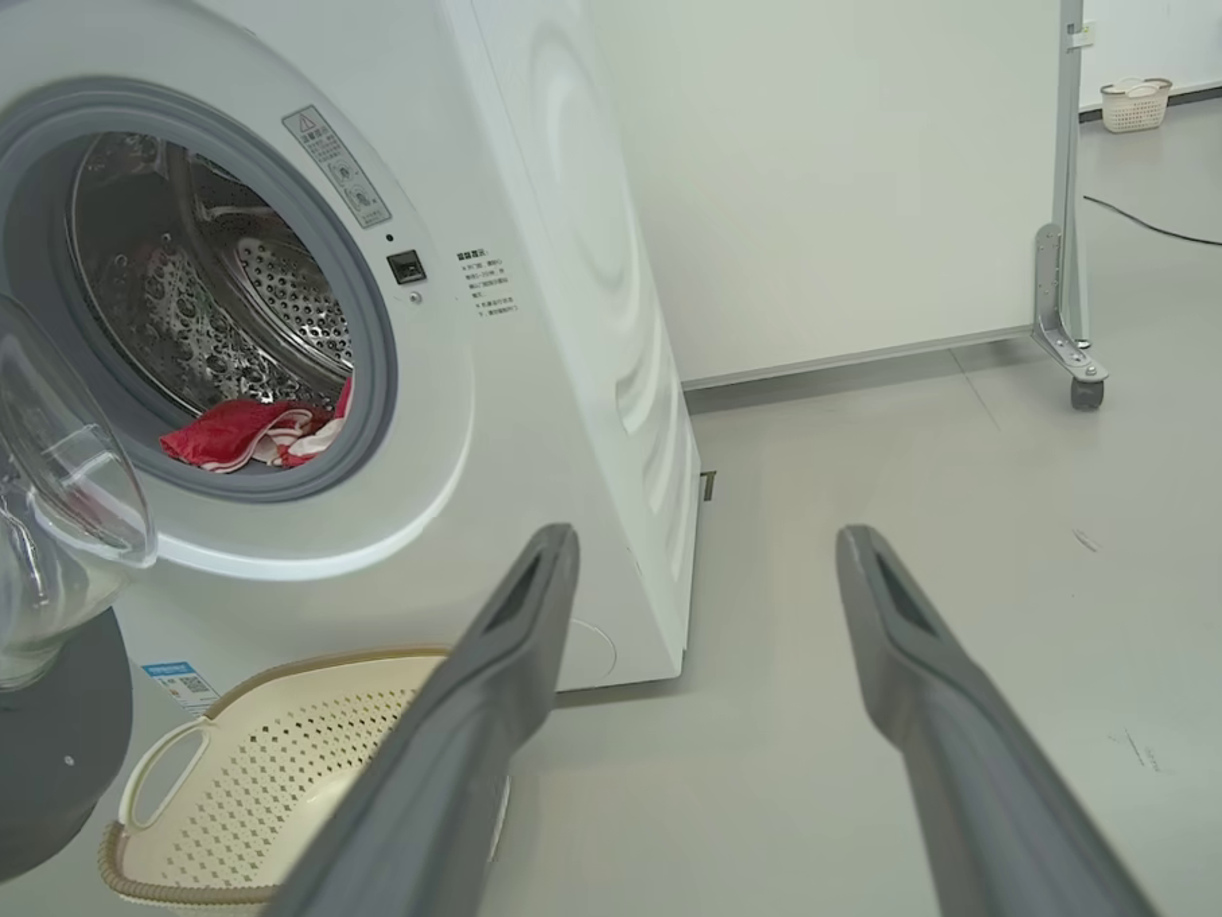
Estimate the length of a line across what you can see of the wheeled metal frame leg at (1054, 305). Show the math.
True size ≈ 25.1 cm
Endpoints: (1035, 245), (1087, 409)
Apparent size = √((1087 − 1035)² + (409 − 245)²) = 172 px
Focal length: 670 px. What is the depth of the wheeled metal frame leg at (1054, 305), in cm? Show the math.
Distance from the camera = focal length × true size / apparent size = 670 × 25.1 / 172 = 97.8 cm
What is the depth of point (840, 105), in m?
0.86
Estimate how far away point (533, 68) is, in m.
0.48
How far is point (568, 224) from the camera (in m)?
0.51
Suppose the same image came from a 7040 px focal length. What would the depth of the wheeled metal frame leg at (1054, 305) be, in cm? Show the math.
Distance from the camera = focal length × true size / apparent size = 7040 × 25.1 / 172 = 1027.3 cm
